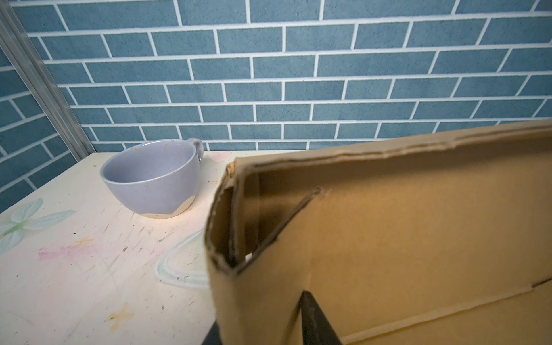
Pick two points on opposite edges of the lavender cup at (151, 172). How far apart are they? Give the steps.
Physical size ≈ 12.3 cm
Edges: (150, 141), (154, 218)
Size in pixels = √((154 - 150)² + (218 - 141)²) = 77 px
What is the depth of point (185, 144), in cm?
31.0
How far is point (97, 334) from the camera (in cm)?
17.9
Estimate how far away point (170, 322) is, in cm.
18.5
